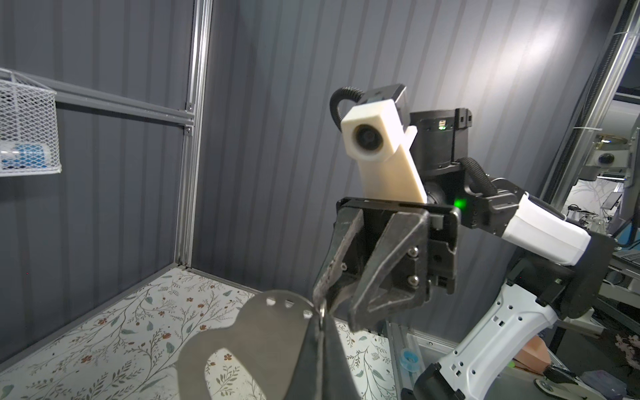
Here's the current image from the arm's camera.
Quick one: depth of the spot at (x=289, y=260), in centimetres? Number only.
Answer: 74.5
Quick one: depth of the spot at (x=161, y=232), in centimetres? Number only.
Answer: 70.3
Quick one: depth of the spot at (x=147, y=153), in centimetres? Number only.
Answer: 59.7
Quick one: depth of the spot at (x=220, y=285), in centimetres? Number only.
Answer: 70.4
Quick one: depth of the spot at (x=536, y=70), in centimetres? Number only.
Answer: 53.7
